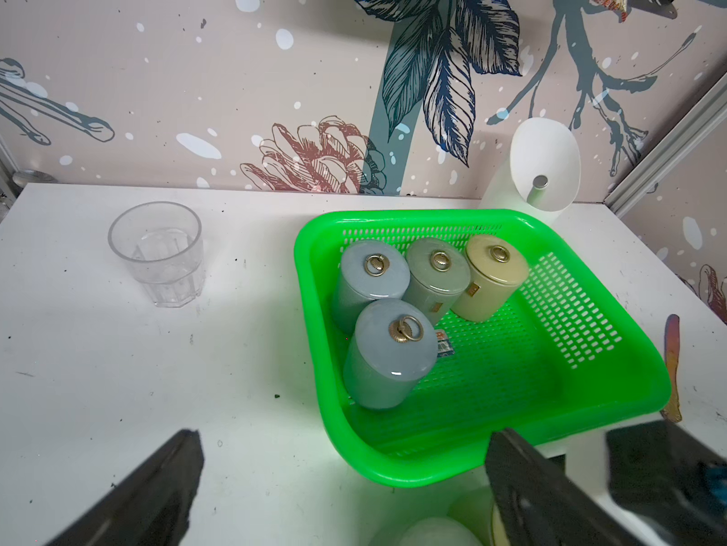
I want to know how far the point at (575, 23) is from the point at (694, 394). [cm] 54.4cm
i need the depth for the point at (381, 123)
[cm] 51.0cm
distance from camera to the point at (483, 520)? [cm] 23.2cm
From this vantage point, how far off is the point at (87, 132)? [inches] 16.1in
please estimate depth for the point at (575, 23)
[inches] 19.4in
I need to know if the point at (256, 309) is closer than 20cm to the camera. no
